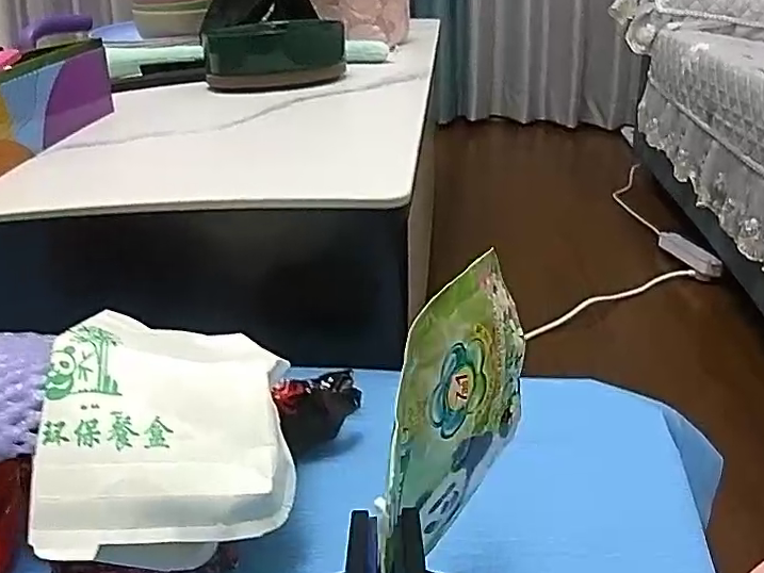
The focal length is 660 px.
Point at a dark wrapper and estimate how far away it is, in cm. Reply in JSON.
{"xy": [319, 404], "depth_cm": 30.2}
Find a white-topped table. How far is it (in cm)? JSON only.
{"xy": [224, 144], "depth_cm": 40.9}
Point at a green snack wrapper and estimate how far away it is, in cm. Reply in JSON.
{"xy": [457, 411], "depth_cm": 13.5}
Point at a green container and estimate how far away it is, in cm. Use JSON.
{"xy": [277, 46], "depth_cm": 55.5}
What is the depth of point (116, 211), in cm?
32.1
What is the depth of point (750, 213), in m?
0.896
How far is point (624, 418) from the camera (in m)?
0.324
